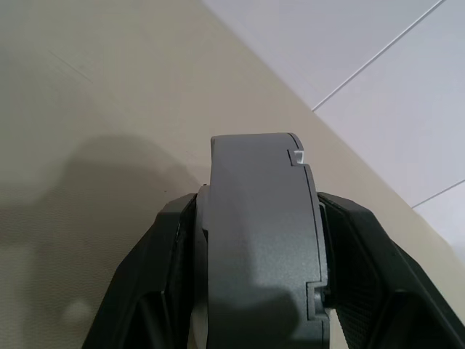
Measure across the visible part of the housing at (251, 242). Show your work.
Physical span: about 2.8 cm
Edge pixels: (208, 244), (324, 240)
Span in the image = sqrt((324 - 208)^2 + (244 - 240)^2) = 116 px
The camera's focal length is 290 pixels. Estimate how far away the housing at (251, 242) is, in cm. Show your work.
Depth = focal length * physical span / span in the image = 290 * 2.8 / 116 = 7.0 cm
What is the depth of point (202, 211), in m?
0.080
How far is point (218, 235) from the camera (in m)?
0.069
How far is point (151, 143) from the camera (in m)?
0.151
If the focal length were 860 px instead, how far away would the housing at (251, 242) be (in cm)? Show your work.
Depth = focal length * physical span / span in the image = 860 * 2.8 / 116 = 20.8 cm
